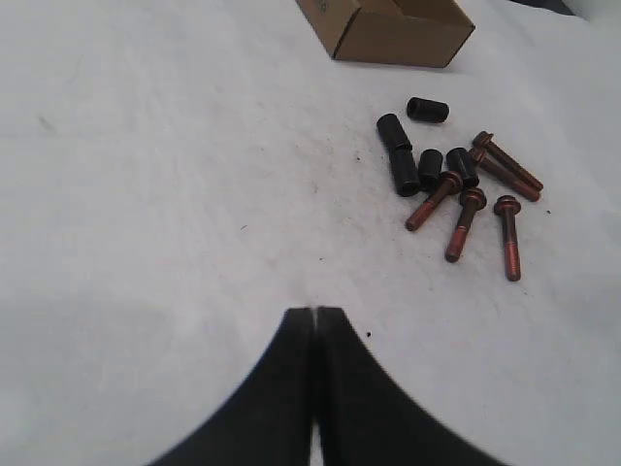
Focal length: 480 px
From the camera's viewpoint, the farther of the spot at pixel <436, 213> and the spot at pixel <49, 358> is the spot at pixel <436, 213>.
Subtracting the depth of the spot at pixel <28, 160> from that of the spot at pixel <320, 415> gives -0.128 meters.
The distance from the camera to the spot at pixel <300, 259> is 0.274 meters.
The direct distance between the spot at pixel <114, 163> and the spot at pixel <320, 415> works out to 0.198 meters.
